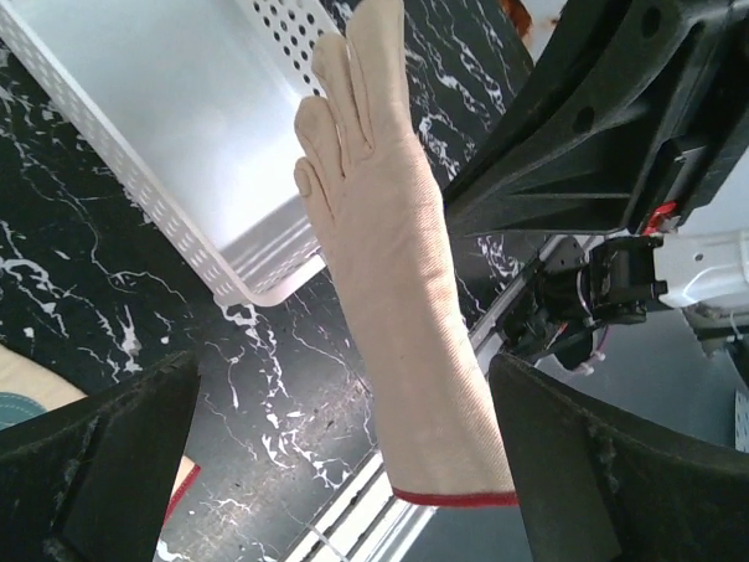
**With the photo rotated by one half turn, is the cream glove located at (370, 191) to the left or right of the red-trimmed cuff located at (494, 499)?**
right

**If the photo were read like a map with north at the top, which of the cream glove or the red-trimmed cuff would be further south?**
the red-trimmed cuff

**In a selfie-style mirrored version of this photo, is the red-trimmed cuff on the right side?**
no

